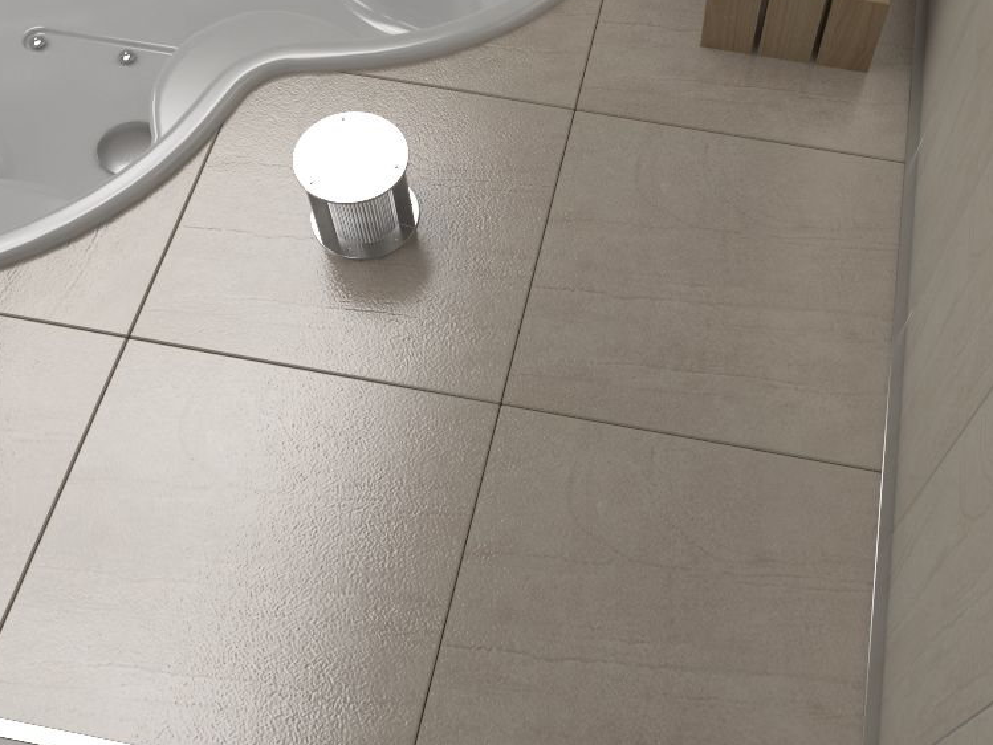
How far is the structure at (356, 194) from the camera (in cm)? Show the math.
Edges: (355, 112), (355, 258)
Physical size ≈ 19.8 cm
Size in pixels = 258 − 112 = 146 px
Focal length ≈ 1180 px
Distance = focal length × physical size ÷ size in pixels = 1180 × 19.8 ÷ 146 = 160.0 cm
